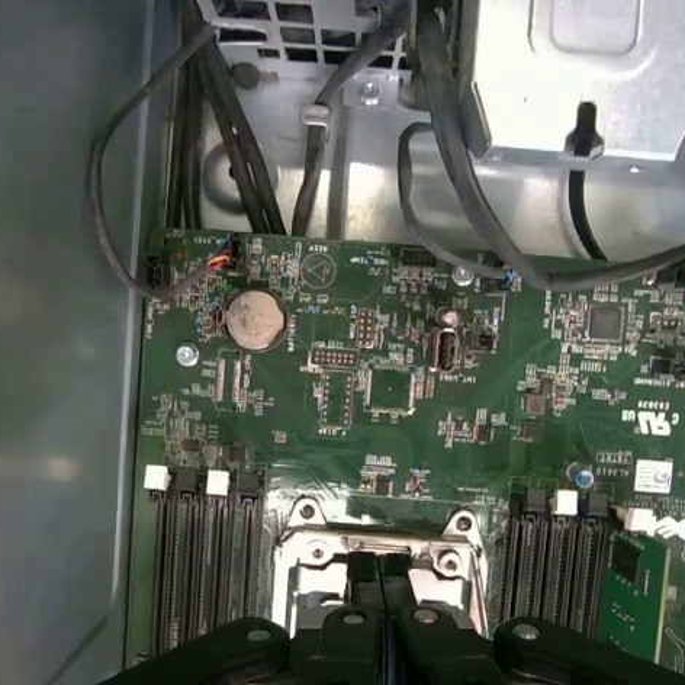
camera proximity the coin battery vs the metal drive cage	The metal drive cage
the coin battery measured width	2.0 centimetres
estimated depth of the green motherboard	20.4 centimetres
